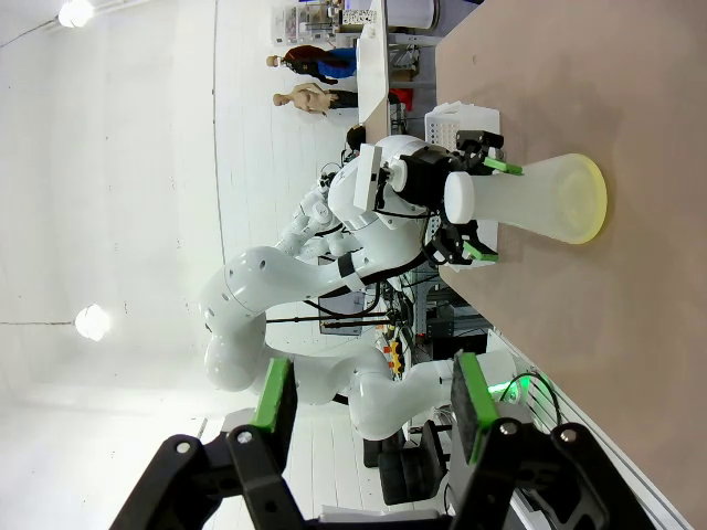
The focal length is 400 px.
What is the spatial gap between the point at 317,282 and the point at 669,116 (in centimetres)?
52.7

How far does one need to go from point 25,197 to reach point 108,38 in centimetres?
185.2

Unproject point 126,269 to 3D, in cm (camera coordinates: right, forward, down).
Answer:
(-234.7, 364.2, -1.9)

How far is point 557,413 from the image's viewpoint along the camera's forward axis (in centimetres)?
69.2

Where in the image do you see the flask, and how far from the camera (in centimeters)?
(552, 199), 36.4 centimeters

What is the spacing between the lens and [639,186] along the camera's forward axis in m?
0.32

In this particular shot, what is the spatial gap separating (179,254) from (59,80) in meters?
2.32

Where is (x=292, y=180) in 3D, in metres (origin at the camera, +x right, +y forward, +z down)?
(-0.601, 3.681, -0.861)

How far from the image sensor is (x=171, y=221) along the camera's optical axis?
3599mm

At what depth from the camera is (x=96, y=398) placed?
330.6cm

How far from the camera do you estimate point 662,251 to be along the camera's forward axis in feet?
0.96

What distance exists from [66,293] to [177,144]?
2.06m

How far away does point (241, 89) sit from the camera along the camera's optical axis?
3.35 m

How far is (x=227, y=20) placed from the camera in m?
3.11

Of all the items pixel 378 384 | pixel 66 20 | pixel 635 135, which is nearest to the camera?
pixel 635 135

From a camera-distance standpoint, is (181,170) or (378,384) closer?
(378,384)

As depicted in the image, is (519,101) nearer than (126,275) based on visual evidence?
Yes

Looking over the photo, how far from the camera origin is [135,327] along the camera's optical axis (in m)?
3.81
